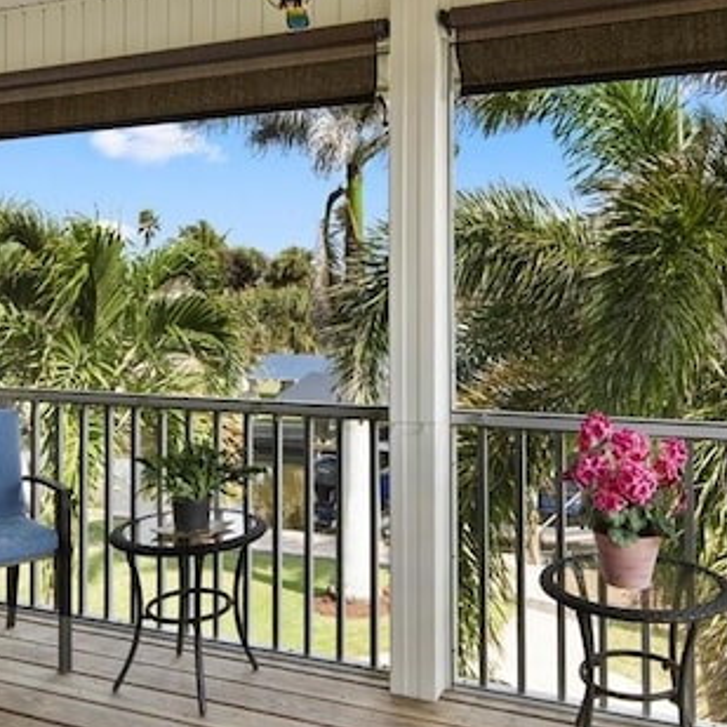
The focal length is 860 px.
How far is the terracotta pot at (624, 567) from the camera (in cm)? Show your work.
Edge pixels: (595, 542), (661, 542)
Actual span ~ 18.0 cm
Span in the image = 661 - 595 = 66 px
Depth = focal length * actual span / span in the image = 860 * 18.0 / 66 = 234.5 cm
